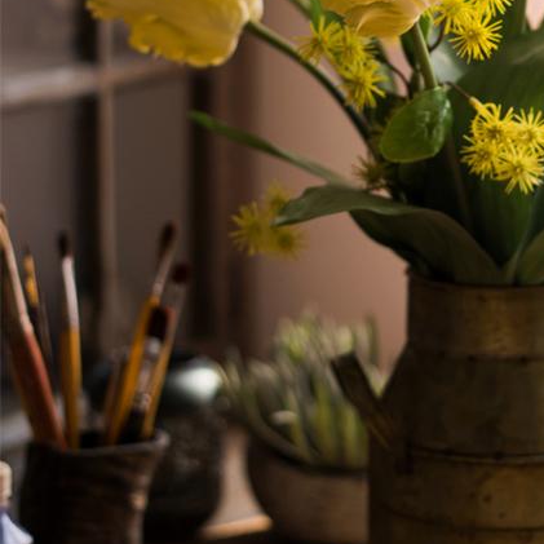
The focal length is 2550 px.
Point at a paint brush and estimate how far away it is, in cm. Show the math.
Position in the image: (138, 336)
Edge pixels: (110, 442), (172, 222)
Span in the image = √((172 - 110)² + (442 - 222)²) = 229 px
True span ≈ 12.5 cm
Distance from the camera = focal length · true span / span in the image = 2550 · 12.5 / 229 = 139.2 cm
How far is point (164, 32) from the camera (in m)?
1.242
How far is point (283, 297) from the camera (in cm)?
206.3
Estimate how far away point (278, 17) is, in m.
2.028
